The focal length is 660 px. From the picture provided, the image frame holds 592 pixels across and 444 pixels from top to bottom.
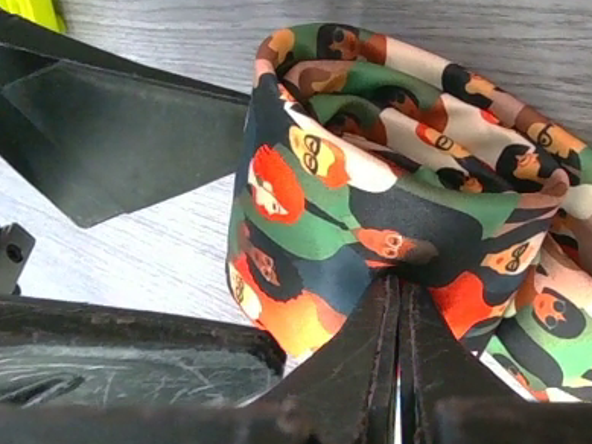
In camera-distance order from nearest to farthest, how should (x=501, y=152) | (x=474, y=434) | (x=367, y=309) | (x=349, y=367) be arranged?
(x=474, y=434), (x=349, y=367), (x=367, y=309), (x=501, y=152)

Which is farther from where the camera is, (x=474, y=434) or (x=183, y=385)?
(x=183, y=385)

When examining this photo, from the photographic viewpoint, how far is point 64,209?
0.21 metres

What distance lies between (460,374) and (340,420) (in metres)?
0.02

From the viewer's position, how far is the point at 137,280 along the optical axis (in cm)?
37.0

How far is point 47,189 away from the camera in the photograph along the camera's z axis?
20.5cm

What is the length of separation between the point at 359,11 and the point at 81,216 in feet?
0.34

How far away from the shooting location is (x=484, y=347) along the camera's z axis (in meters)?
0.15

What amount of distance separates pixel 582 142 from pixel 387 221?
5.0 cm

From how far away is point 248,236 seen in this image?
0.16m

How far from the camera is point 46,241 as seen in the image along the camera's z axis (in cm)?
45.5

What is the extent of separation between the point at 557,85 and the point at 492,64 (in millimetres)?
17

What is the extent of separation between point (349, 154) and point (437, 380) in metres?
0.05

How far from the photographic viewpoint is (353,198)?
129mm

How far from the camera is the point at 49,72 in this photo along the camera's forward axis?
177 mm

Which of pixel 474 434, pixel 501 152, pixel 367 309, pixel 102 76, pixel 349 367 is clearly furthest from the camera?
pixel 102 76

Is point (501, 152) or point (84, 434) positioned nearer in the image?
point (84, 434)

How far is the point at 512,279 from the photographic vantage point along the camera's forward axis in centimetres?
13.6

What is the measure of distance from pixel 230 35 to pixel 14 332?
132 mm

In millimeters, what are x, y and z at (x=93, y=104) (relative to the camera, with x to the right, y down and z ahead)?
(-52, -31, 183)

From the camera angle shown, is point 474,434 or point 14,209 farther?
point 14,209

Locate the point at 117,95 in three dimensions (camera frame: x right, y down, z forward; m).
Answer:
(-0.045, -0.033, 0.181)

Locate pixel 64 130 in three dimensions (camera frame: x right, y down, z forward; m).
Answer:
(-0.061, -0.025, 0.190)
